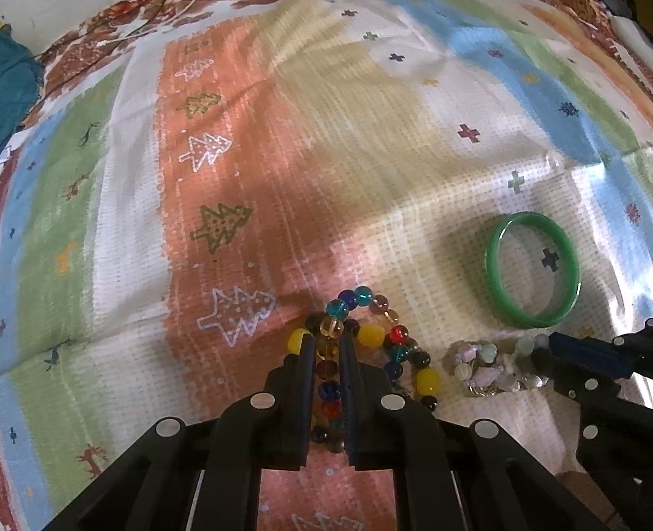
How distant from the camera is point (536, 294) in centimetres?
15.2

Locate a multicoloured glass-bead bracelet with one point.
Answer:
(370,334)

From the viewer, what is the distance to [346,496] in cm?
12.1

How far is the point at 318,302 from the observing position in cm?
15.6

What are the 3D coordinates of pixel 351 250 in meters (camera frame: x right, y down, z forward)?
(0.013, -0.008, 0.160)

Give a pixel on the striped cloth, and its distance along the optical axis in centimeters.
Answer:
[271, 166], 19.5 centimeters

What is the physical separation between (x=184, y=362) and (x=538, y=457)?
0.211 metres

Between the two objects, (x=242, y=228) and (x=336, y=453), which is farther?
(x=242, y=228)

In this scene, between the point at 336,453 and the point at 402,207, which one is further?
the point at 402,207

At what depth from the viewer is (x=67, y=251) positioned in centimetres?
18.1

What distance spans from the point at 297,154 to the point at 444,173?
9.7cm

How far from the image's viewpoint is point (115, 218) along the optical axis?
18.9cm

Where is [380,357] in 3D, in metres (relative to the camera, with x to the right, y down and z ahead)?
(0.028, 0.047, 0.149)

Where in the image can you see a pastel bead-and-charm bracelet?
(484, 368)

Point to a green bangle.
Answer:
(493, 260)

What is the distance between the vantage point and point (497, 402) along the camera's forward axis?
13.4cm

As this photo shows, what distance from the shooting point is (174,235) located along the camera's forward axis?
182mm

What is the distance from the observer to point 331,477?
12.6cm

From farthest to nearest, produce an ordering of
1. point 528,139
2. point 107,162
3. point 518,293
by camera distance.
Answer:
point 107,162
point 528,139
point 518,293

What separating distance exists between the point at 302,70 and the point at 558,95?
265 mm

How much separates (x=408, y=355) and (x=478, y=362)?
39mm
